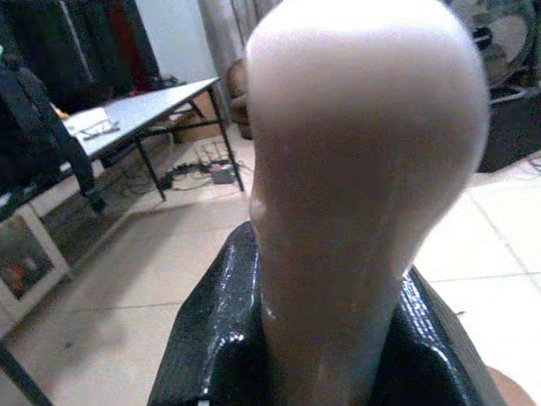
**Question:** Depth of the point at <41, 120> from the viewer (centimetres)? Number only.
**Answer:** 78.9

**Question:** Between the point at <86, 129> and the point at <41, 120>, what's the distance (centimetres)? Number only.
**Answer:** 55.2

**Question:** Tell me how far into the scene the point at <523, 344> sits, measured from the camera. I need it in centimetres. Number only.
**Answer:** 88.0

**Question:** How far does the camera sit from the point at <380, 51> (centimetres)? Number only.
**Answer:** 5.0

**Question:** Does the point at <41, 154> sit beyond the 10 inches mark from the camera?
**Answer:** yep

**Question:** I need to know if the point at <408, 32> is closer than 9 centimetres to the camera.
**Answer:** yep

